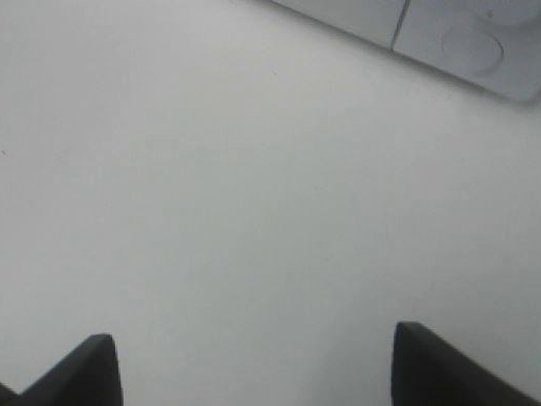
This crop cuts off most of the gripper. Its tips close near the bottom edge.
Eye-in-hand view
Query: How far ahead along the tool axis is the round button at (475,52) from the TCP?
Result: about 0.228 m
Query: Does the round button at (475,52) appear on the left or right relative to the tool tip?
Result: right
